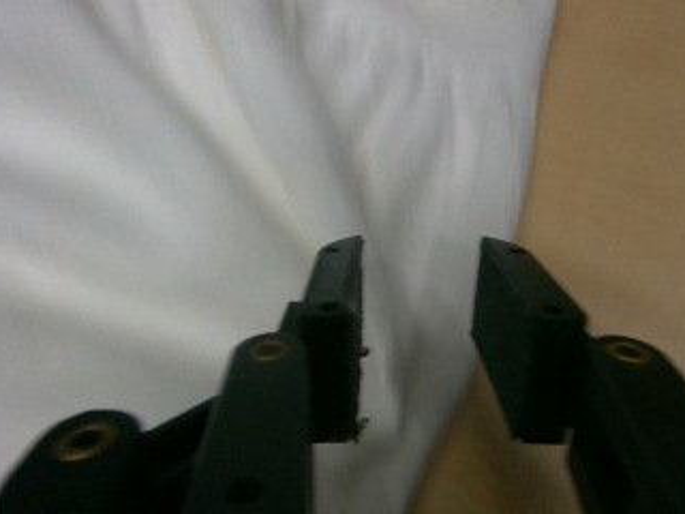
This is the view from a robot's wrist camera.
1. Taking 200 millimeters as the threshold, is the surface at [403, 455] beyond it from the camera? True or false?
false
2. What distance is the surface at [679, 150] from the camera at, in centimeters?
Estimated at 16 centimeters.
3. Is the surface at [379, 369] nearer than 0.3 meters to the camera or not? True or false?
true
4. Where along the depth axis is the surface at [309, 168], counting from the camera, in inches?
7 inches.
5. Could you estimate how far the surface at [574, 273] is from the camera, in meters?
It's roughly 0.15 meters from the lens.
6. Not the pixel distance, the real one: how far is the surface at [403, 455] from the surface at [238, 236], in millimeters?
Looks like 92 millimeters.
